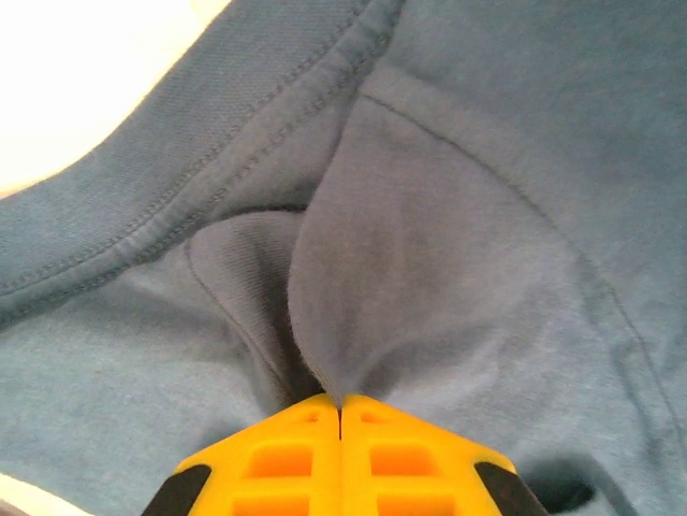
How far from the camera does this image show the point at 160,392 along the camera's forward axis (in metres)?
0.107

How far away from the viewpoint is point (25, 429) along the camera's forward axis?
114 mm

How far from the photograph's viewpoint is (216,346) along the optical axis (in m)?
0.100

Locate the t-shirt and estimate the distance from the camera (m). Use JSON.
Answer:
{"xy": [483, 214], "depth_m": 0.087}

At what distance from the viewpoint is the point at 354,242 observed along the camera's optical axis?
3.52 inches

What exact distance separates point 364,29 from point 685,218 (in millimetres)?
78

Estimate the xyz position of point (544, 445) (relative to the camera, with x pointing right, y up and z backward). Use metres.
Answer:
(0.054, -0.049, -0.110)

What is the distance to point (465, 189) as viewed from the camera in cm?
8.6

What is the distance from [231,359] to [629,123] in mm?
99

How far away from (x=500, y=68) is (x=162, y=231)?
0.078m

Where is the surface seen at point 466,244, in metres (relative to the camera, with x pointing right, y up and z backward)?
(0.027, 0.003, -0.089)

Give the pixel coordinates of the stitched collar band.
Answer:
(216, 183)

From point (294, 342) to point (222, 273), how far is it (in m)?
0.023

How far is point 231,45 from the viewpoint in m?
0.081

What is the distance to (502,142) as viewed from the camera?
0.083 m

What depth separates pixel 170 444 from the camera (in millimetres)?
114

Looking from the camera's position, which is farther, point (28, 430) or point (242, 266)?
point (28, 430)

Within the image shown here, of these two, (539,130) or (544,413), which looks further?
(544,413)

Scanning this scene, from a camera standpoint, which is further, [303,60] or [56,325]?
[56,325]
